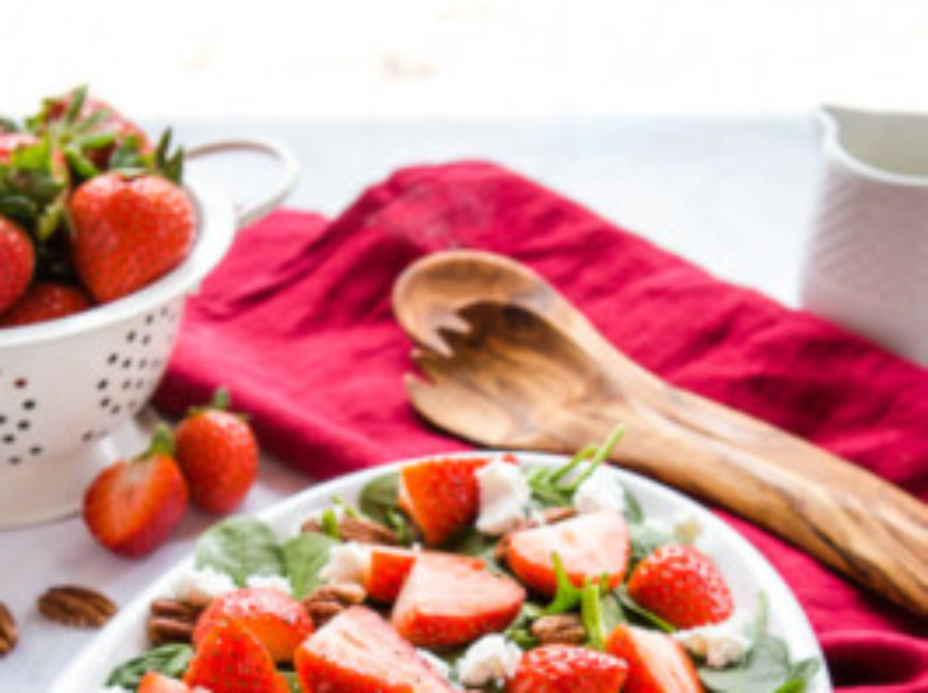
Measured from the camera, the colander handle is eighty-two centimetres away.
